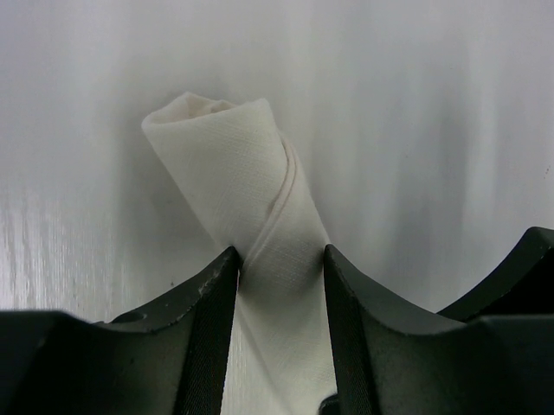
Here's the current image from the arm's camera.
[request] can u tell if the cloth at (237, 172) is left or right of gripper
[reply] left
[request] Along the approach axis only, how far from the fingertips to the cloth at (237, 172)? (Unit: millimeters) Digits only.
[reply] 11
